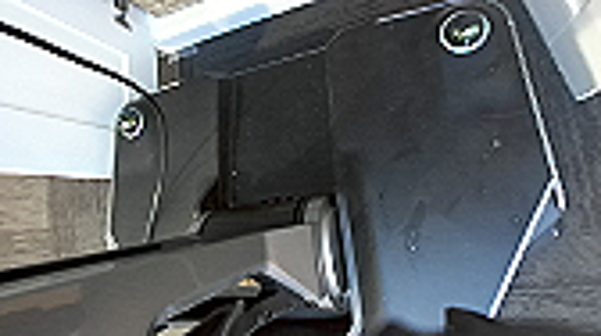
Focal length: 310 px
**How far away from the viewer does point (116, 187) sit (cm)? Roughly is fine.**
56 centimeters.

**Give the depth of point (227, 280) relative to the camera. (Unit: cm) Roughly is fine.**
20 centimeters.

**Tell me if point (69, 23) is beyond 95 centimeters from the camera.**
No.

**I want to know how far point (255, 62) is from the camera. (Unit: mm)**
802 millimeters.

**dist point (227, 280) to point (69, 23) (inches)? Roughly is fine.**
27 inches.

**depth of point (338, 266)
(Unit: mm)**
340 millimeters.

